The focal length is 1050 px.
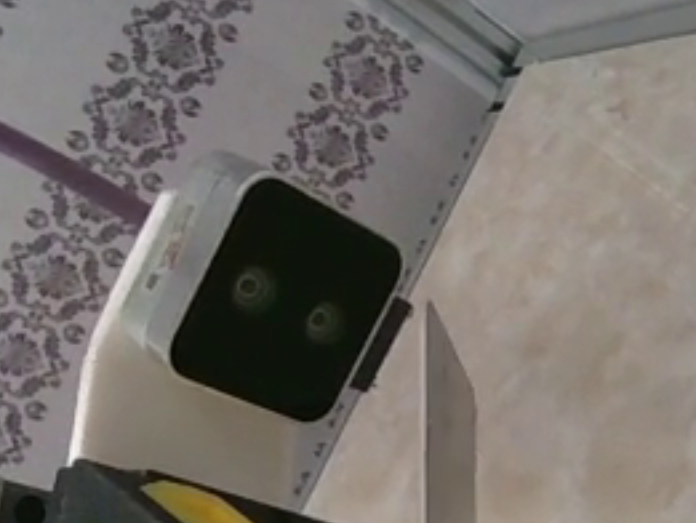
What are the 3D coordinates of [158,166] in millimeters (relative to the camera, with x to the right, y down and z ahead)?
(-133, -65, 770)

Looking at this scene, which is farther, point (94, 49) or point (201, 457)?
point (94, 49)

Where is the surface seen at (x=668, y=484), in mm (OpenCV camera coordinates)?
(135, 93, 427)

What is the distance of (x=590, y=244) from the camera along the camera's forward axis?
1.872 feet

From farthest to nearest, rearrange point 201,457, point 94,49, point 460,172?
point 460,172 → point 94,49 → point 201,457

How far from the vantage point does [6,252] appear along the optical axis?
73.5cm

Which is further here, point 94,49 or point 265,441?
point 94,49

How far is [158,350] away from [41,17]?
23.47 inches

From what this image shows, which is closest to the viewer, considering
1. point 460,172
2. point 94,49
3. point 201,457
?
point 201,457

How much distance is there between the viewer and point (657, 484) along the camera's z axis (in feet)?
1.417

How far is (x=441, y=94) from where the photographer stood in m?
0.847

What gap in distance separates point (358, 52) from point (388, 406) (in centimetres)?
28.5

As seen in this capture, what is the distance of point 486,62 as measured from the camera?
83.6 centimetres

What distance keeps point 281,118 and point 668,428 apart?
17.30 inches

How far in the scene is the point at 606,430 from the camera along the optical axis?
480mm

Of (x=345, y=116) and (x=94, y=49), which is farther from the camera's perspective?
(x=345, y=116)

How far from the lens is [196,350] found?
0.195m

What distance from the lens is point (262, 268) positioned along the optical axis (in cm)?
20.0

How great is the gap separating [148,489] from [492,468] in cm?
40.9

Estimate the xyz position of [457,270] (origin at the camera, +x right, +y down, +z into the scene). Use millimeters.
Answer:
(72, 7, 693)

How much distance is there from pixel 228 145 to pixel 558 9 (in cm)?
25.1

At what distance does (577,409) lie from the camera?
0.506m

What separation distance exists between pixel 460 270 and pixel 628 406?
0.229 m
